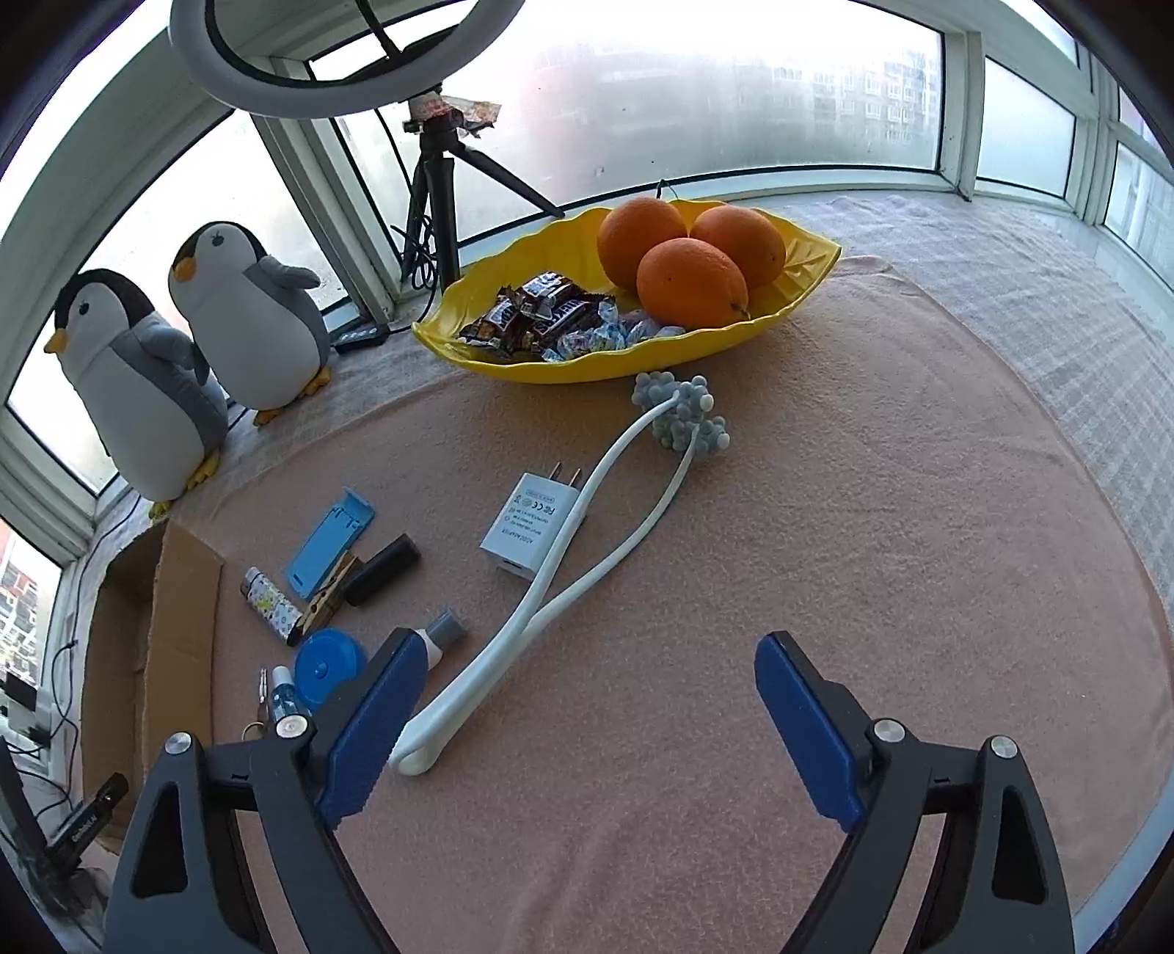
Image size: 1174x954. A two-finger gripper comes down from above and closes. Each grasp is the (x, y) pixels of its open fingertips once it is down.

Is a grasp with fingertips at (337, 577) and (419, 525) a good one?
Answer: No

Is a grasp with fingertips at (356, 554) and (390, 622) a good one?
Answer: No

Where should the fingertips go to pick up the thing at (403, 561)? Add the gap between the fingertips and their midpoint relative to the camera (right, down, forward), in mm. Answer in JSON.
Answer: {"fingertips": [[346, 608], [429, 548]], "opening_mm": 65, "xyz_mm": [-115, 39, 238]}

